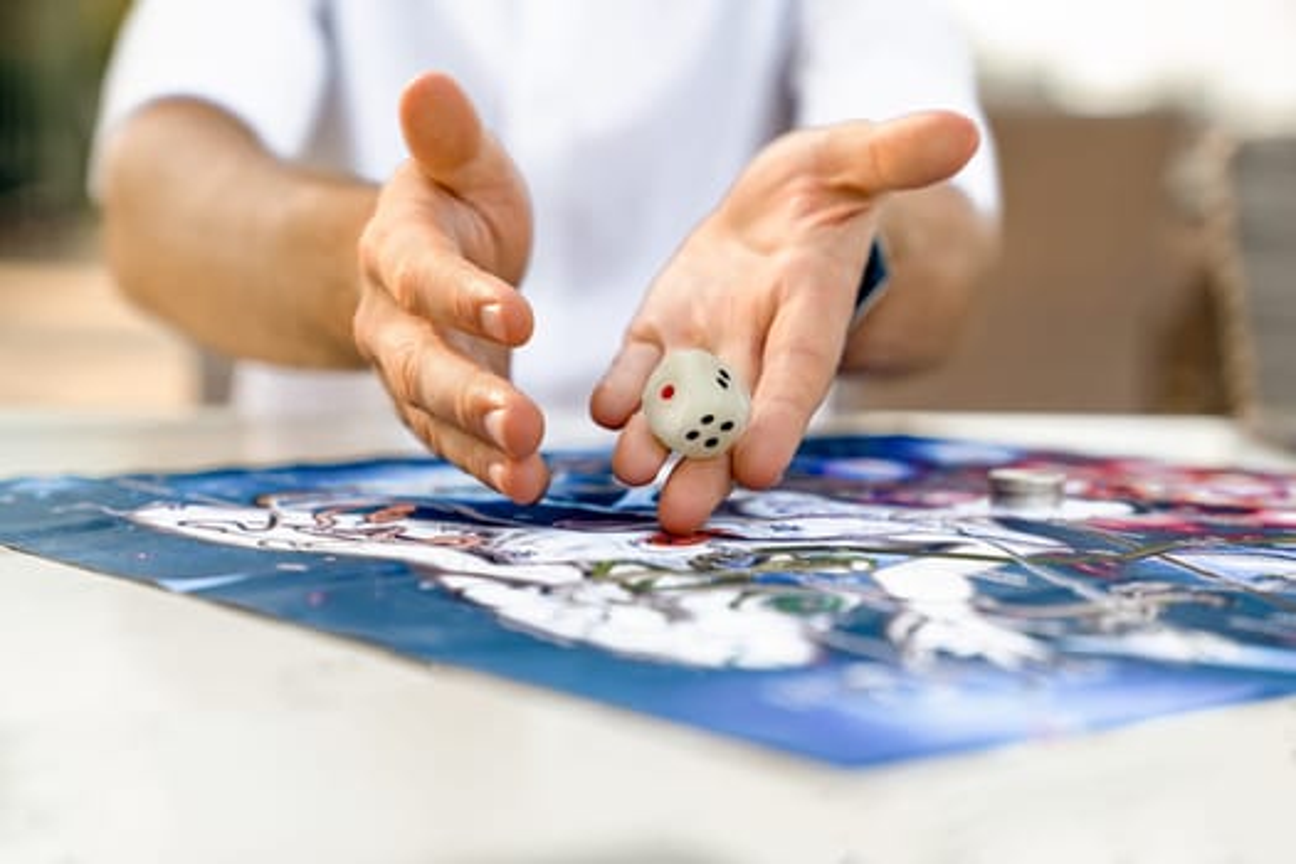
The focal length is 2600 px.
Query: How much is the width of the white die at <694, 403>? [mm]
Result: Measured across, the white die at <694, 403> comes to 18 millimetres.
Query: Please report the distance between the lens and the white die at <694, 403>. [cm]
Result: From the viewpoint of this photo, the white die at <694, 403> is 44.9 centimetres away.
